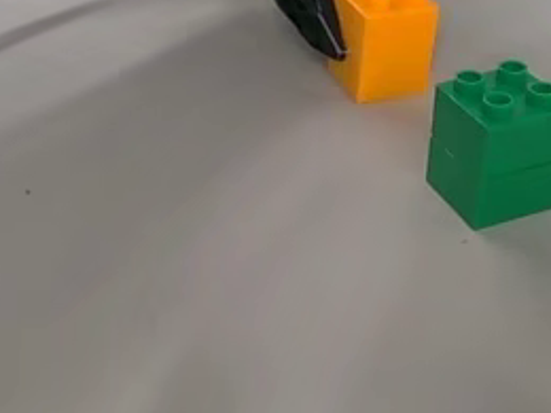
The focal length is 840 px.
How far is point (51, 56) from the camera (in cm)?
40.8
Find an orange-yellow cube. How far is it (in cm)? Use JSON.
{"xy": [388, 15], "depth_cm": 32.3}
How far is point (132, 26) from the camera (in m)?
0.427
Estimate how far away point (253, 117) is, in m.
0.345
